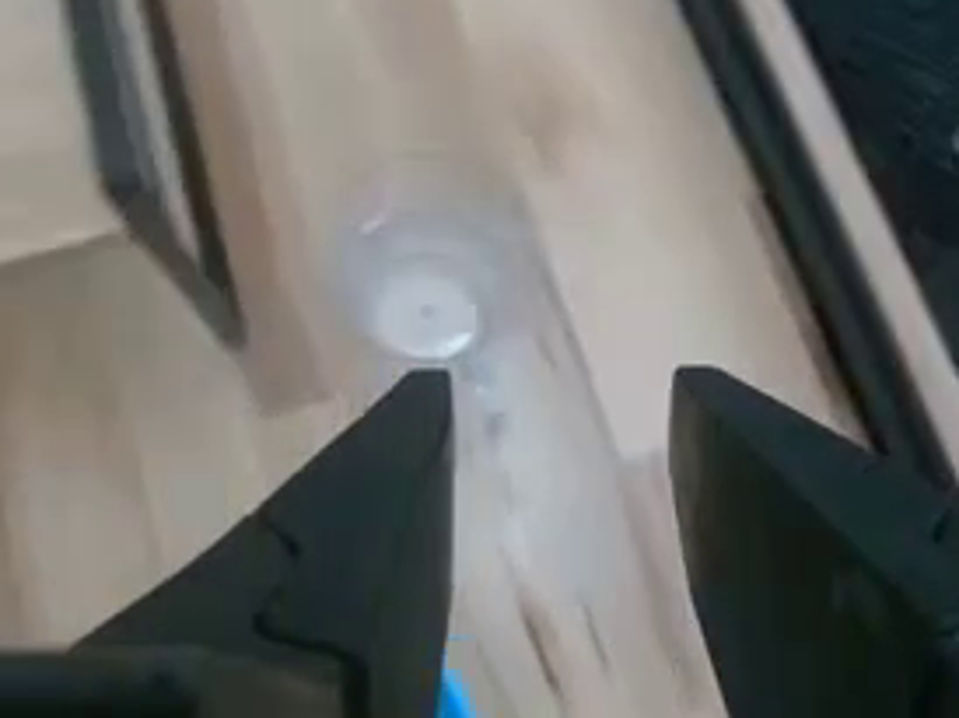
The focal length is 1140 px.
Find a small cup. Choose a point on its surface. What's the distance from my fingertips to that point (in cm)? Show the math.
Where the fingertips would meet: pixel (562, 404), depth ≈ 10.9 cm
Small cup: pixel (428, 281), depth ≈ 46.0 cm
Ahead = object depth - fingertip depth = 46.0 - 10.9 = 35.1 cm
Right of the fingertips ≈ -2.0 cm
Down from the fingertips ≈ 1.0 cm
Total distance = sqrt(ahead^2 + right^2 + down^2) = sqrt(35.1^2 + (-2.0)^2 + 1.0^2) = 35.2 cm
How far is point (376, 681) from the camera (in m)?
0.06
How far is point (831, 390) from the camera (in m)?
0.45
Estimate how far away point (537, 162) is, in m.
0.48
